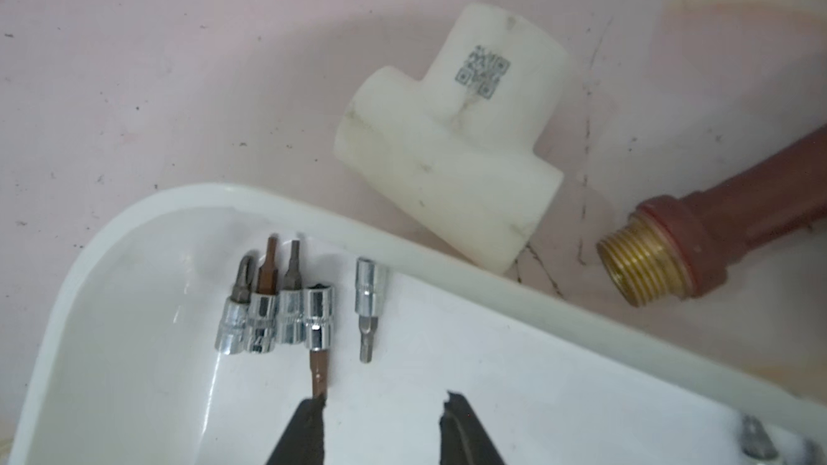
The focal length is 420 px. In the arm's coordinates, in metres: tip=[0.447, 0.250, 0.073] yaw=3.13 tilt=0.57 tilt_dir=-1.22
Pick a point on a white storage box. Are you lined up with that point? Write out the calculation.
White storage box: pixel (497, 284)
Going straight down, the gripper lands at: (414, 347)
Offset right in the picture ~ 0.026 m
Offset up in the picture ~ 0.031 m
Picture right, in the arm's axes = (cos(yaw), sin(yaw)) = (cos(3.13), sin(3.13)) = (-1.000, 0.012)
Picture up, in the arm's axes = (-sin(yaw), cos(yaw)) = (-0.012, -1.000)
Move = offset right * picture right + offset up * picture up = 0.026 * (-1.000, 0.012) + 0.031 * (-0.012, -1.000) = (-0.026, -0.031) m
Goal = tip + move = (0.447, 0.250) + (-0.026, -0.031) = (0.421, 0.219) m
Distance to move = sqrt((-0.026)**2 + (-0.031)**2) = 0.040 m
Lined up (within 0.02 m)? 0.040 >= 0.02, so no
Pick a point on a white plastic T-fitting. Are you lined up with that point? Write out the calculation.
White plastic T-fitting: pixel (452, 153)
Going straight down, the gripper lands at: (414, 347)
Offset right in the picture ~ 0.015 m
Offset up in the picture ~ 0.058 m
Picture right, in the arm's axes = (cos(yaw), sin(yaw)) = (cos(3.13), sin(3.13)) = (-1.000, 0.012)
Picture up, in the arm's axes = (-sin(yaw), cos(yaw)) = (-0.012, -1.000)
Move = offset right * picture right + offset up * picture up = 0.015 * (-1.000, 0.012) + 0.058 * (-0.012, -1.000) = (-0.016, -0.058) m
Goal = tip + move = (0.447, 0.250) + (-0.016, -0.058) = (0.431, 0.192) m
Distance to move = sqrt((-0.016)**2 + (-0.058)**2) = 0.060 m
Lined up (within 0.02 m)? 0.060 >= 0.02, so no
